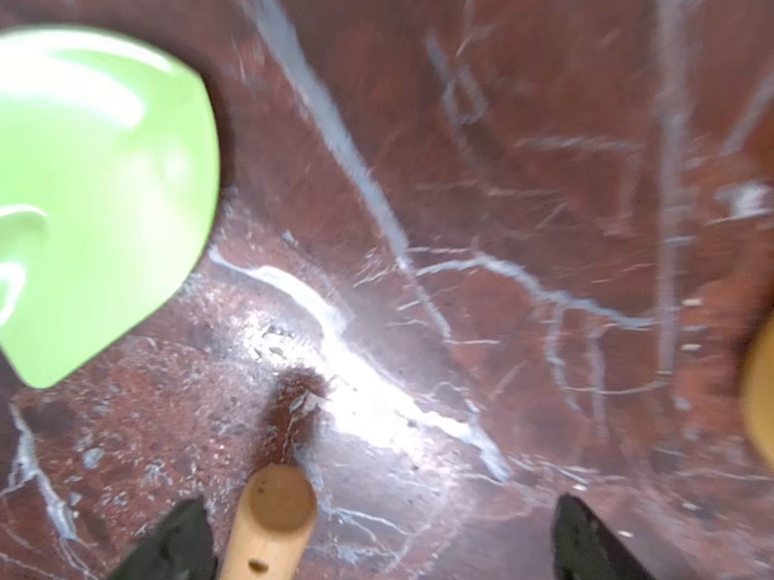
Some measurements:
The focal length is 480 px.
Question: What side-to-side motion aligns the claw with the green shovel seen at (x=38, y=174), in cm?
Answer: 9.3 cm to the left

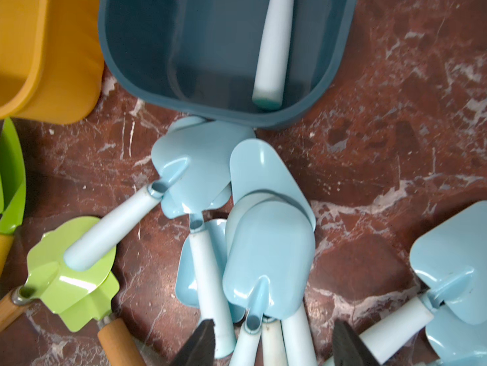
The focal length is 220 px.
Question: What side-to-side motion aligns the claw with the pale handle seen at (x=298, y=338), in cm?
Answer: 2.0 cm to the right

